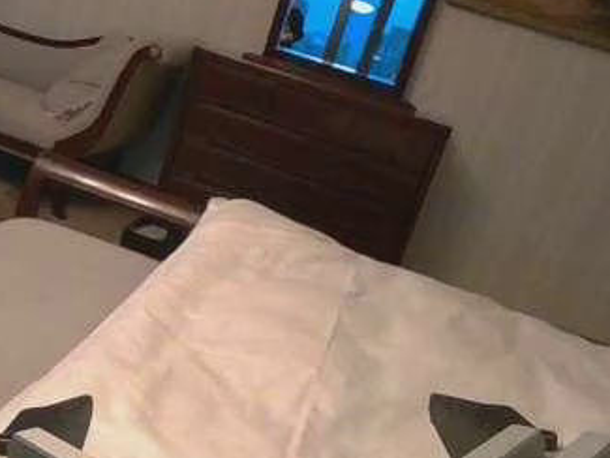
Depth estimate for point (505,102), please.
11.8 feet.

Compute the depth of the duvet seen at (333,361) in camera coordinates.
3.6 feet.

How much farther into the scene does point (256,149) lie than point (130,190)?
4.6 feet.

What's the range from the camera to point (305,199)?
10.7 feet.

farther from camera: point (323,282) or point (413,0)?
Point (413,0).

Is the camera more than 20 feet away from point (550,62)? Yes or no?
No.

